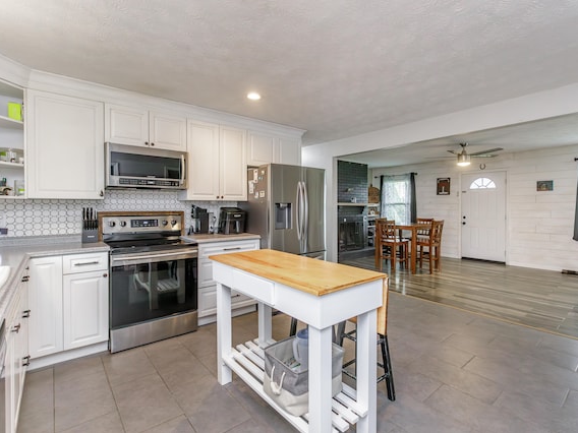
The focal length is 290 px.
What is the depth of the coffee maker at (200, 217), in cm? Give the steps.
Opposite edges: (199, 206), (199, 233)
Actual size ≈ 34.0 cm
Size in the image = 233 - 206 = 27 px
Distance = focal length × actual size / size in the image = 290 × 34.0 / 27 = 365.2 cm
